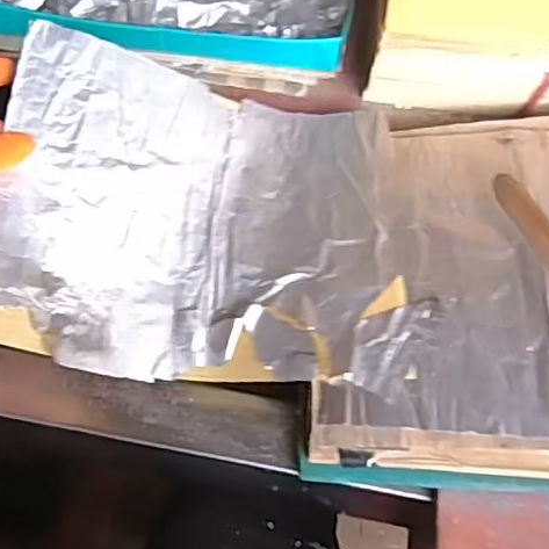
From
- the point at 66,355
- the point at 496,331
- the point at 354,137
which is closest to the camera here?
the point at 66,355

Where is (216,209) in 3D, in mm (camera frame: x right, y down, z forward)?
(-37, -41, 425)

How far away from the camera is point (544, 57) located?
1.492 ft

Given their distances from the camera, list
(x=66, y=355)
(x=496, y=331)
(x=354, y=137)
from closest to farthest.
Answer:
1. (x=66, y=355)
2. (x=496, y=331)
3. (x=354, y=137)

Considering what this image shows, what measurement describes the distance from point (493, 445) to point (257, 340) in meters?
0.130

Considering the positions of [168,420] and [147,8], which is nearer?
[168,420]

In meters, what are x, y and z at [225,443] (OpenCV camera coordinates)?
(-0.029, 0.096, 0.391)

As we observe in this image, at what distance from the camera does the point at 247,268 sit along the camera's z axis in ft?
1.354

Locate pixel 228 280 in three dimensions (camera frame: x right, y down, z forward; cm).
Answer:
(-2.9, 0.3, 41.2)

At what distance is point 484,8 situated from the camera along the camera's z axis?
1.437 ft

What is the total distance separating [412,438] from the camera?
0.360m

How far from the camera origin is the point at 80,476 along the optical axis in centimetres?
69.9

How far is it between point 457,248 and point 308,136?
0.127m

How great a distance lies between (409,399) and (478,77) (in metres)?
0.232

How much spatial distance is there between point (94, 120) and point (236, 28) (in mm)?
162

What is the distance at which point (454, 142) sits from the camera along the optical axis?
1.479 feet

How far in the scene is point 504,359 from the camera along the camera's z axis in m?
0.375

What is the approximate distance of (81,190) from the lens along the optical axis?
0.375 meters

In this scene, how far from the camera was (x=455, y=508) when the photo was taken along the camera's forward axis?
373 mm

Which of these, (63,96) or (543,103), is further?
(543,103)

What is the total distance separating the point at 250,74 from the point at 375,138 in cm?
11.4

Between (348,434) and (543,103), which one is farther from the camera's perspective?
(543,103)

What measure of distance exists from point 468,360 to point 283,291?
4.19 inches
